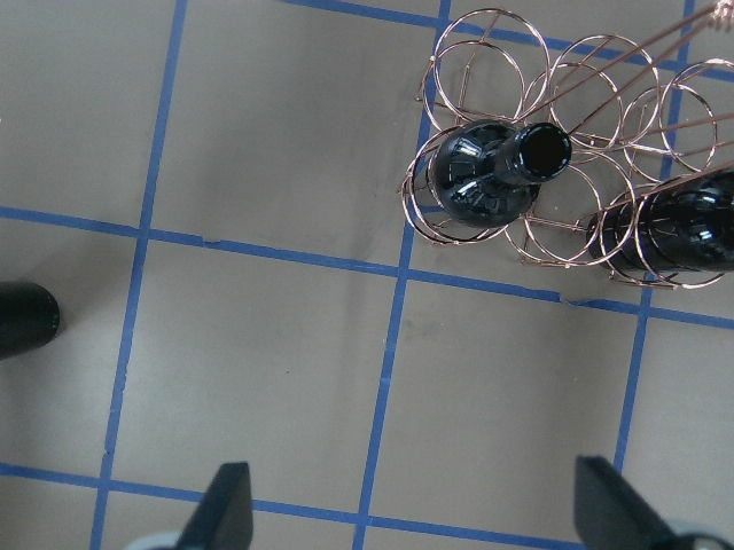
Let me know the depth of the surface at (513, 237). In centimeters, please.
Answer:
50.9 centimeters
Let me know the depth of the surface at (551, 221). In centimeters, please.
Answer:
50.8 centimeters
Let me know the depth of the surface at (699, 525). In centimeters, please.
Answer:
52.1 centimeters
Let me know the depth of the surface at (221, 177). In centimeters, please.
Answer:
49.6 centimeters
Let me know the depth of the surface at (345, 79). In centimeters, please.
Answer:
49.9 centimeters
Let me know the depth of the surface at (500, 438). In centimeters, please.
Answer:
51.2 centimeters
